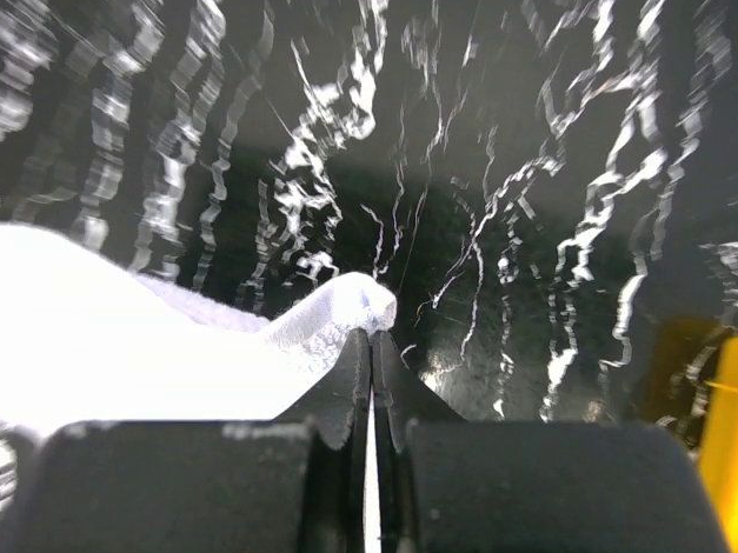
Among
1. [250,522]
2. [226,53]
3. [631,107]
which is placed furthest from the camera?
[226,53]

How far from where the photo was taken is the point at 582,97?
13.49 inches

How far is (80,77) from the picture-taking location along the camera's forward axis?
37.7 cm

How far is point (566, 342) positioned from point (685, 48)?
23.7 cm

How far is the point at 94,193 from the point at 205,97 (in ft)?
0.39

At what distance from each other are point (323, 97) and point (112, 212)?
190mm

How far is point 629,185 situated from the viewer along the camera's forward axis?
0.34 metres

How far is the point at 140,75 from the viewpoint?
0.37m

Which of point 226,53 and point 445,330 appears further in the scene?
point 226,53

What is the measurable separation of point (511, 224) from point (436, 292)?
75 millimetres

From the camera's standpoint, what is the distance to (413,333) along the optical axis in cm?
34.1

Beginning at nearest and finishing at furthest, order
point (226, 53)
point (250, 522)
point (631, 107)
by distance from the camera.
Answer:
point (250, 522) < point (631, 107) < point (226, 53)

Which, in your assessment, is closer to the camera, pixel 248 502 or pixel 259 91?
pixel 248 502

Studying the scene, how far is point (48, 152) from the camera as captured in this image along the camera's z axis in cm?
37.5

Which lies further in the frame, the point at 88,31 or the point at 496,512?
the point at 88,31

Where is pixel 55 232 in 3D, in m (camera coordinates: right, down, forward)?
(-0.251, -0.035, 0.370)

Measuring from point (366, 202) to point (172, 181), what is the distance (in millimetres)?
155

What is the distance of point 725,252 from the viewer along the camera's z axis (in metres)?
0.33

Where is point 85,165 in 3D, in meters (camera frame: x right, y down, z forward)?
(-0.228, -0.089, 0.372)

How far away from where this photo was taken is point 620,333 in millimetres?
329

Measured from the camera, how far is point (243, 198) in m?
0.36

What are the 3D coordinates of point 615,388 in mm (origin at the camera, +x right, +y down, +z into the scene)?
(178, 81, 326)

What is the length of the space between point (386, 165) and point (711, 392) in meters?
0.29
